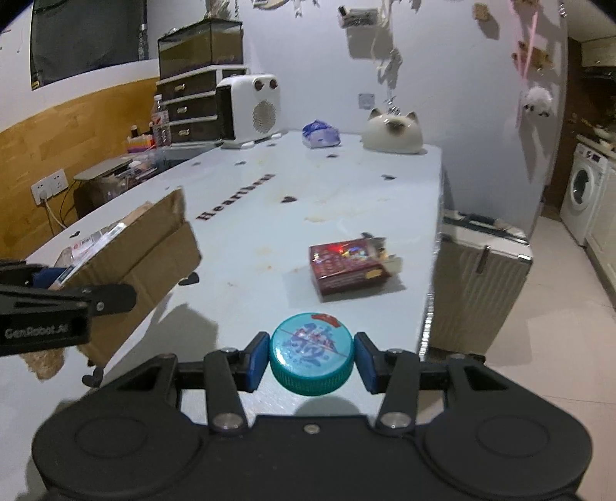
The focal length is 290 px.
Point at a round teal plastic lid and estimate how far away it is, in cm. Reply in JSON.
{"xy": [311, 353], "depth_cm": 12.1}
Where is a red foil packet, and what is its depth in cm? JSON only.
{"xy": [352, 266], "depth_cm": 28.7}
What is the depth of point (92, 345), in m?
0.136
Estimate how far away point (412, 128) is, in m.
0.688
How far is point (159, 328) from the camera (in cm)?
25.2
